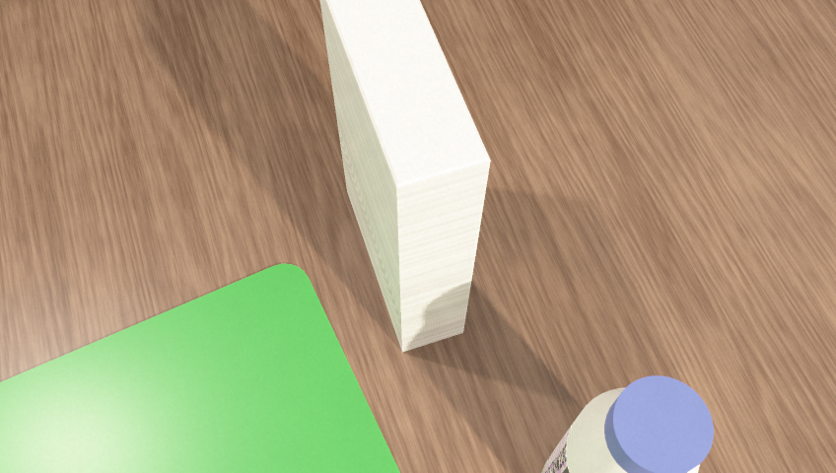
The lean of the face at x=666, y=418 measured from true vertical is 90 degrees.
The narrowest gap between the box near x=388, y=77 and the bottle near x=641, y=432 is 6.6 cm.
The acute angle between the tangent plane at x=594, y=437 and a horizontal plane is 69 degrees.
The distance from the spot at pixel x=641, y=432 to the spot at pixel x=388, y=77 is 13.3 cm.
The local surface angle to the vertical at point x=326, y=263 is 90 degrees.
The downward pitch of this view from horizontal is 63 degrees.
